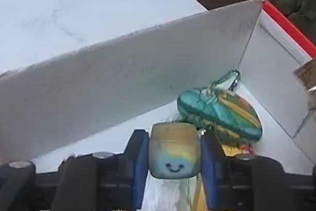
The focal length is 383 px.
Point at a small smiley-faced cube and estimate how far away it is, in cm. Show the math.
Pixel: (173, 152)
Endpoints: (174, 122), (174, 180)
Size in pixels = 180 - 122 = 58 px
True size ≈ 2.4 cm
Distance = focal length * true size / size in pixels = 383 * 2.4 / 58 = 15.8 cm
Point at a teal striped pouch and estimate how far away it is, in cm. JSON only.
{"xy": [222, 116], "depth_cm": 32.9}
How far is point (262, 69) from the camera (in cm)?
38.9
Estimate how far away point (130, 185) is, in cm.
10.2
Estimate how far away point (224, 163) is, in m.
0.110
